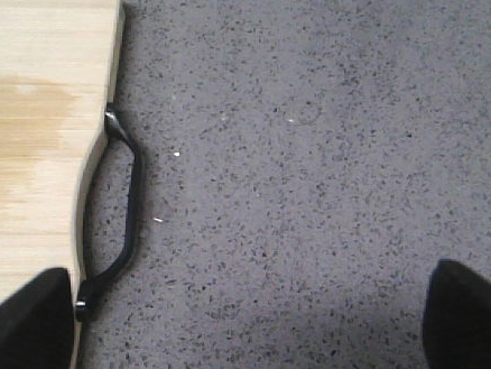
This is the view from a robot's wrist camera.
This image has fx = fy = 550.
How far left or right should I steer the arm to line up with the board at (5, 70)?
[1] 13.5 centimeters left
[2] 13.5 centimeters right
[1] 13.5 centimeters left
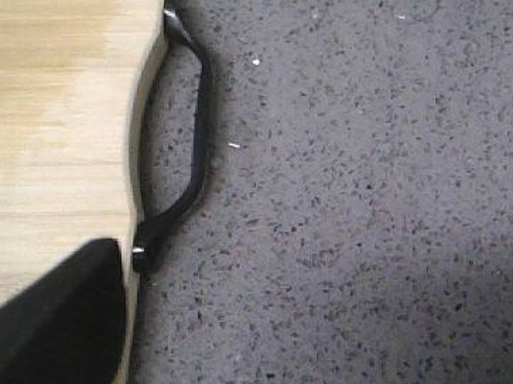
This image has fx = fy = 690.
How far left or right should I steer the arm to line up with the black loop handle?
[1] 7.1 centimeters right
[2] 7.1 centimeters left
[2] 7.1 centimeters left
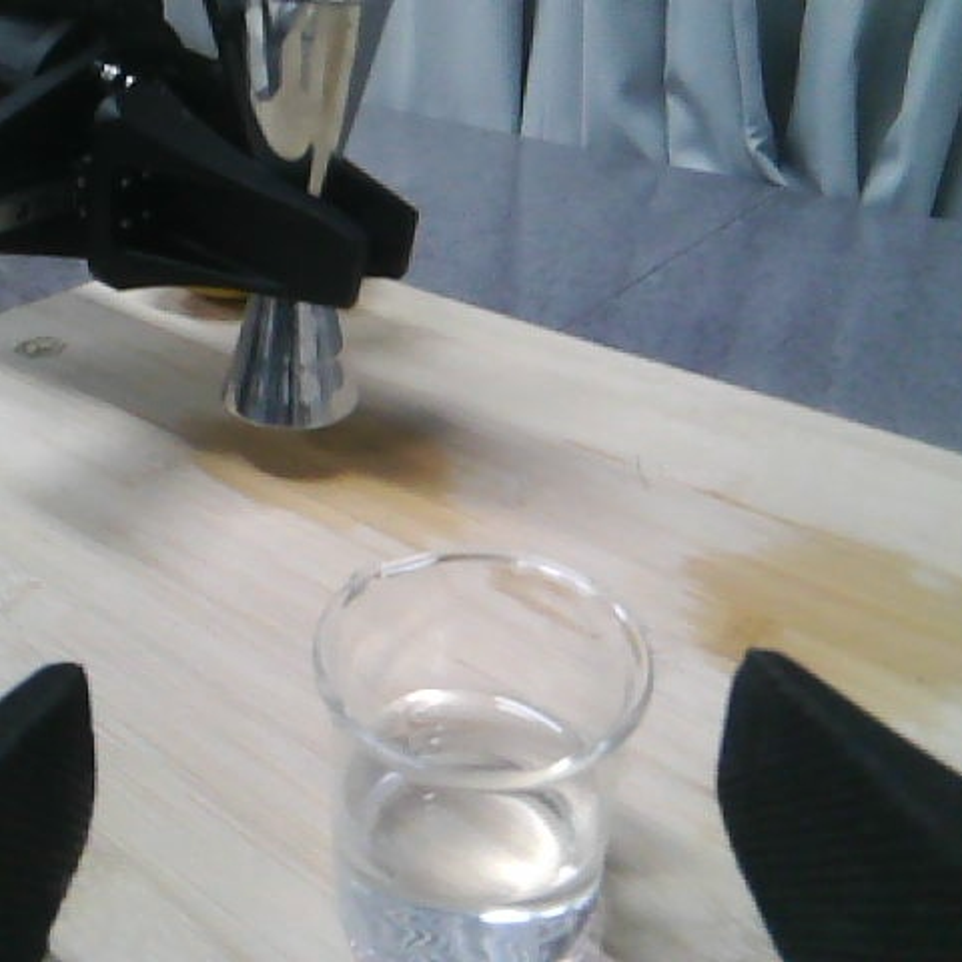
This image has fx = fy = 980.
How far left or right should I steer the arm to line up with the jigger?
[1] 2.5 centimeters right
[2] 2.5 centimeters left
[2] 2.5 centimeters left
